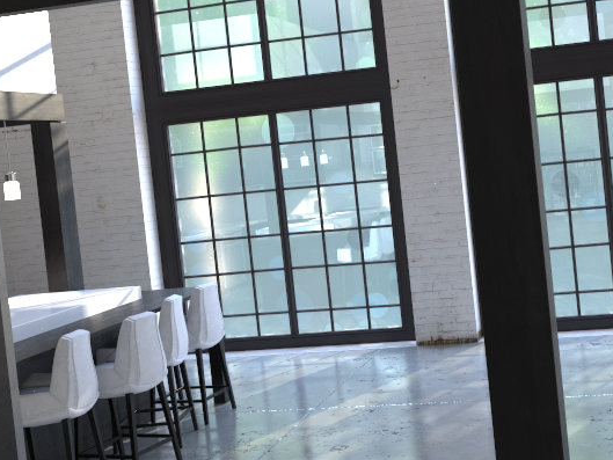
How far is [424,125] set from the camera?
890cm

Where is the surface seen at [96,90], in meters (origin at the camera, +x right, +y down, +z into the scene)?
(-1.95, -1.31, 9.82)

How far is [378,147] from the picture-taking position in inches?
369

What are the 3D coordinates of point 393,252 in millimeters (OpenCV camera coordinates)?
(799, 202, 9425)

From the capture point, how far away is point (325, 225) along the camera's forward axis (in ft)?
31.5

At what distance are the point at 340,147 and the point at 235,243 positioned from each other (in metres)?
1.38

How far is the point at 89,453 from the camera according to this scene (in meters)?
6.70

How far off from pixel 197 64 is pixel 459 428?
4902mm

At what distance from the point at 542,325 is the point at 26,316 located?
466cm

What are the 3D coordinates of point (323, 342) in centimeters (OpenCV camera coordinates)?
(17, 104, 965)

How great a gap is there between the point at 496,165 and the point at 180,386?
5.68 metres

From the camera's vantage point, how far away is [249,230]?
387 inches

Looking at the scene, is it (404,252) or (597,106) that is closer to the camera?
(597,106)

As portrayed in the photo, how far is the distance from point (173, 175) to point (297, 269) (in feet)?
4.95

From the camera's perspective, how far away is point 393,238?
9357mm

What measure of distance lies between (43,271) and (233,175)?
6.75 ft

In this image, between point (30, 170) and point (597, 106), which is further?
point (30, 170)

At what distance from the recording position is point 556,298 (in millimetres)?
9007

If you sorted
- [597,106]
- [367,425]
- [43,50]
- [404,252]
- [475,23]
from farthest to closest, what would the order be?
[404,252] → [597,106] → [43,50] → [367,425] → [475,23]

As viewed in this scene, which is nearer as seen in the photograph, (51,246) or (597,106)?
(51,246)

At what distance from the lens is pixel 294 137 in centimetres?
961

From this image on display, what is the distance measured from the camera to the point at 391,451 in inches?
237

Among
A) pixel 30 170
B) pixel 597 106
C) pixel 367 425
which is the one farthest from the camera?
pixel 30 170
